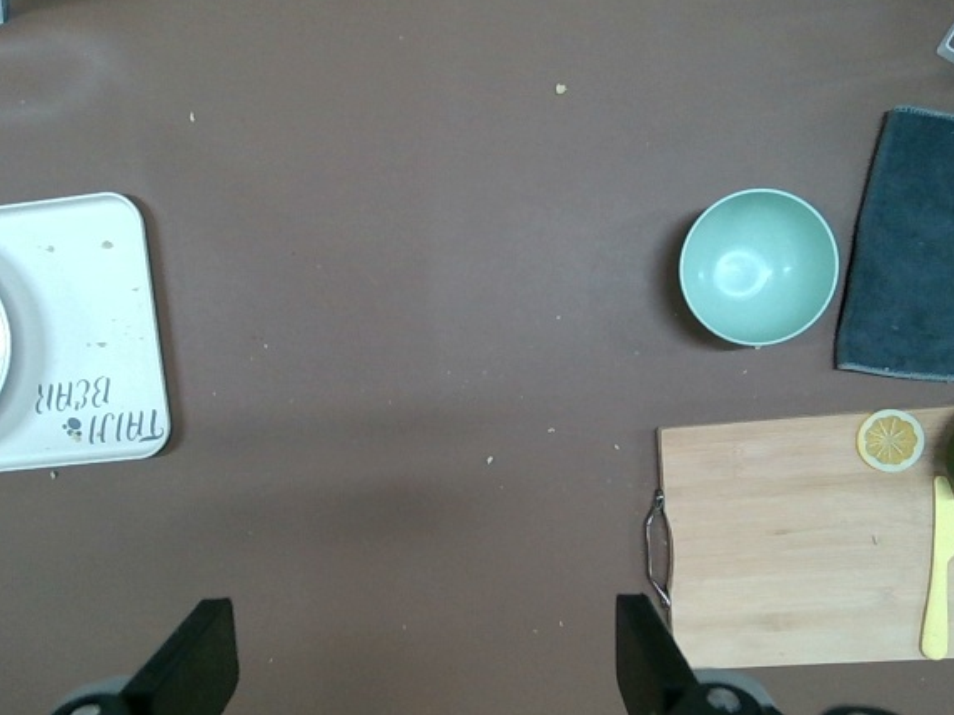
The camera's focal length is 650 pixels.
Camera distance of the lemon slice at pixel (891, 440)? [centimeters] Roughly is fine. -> 59 centimeters.
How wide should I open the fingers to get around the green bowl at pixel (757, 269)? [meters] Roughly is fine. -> 0.13 meters.
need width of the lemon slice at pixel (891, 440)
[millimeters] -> 60 millimeters.
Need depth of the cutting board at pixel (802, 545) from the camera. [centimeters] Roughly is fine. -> 60 centimeters.
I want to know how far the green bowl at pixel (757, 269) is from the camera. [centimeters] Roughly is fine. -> 59 centimeters.
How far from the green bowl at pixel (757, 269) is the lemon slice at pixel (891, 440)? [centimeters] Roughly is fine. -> 20 centimeters.
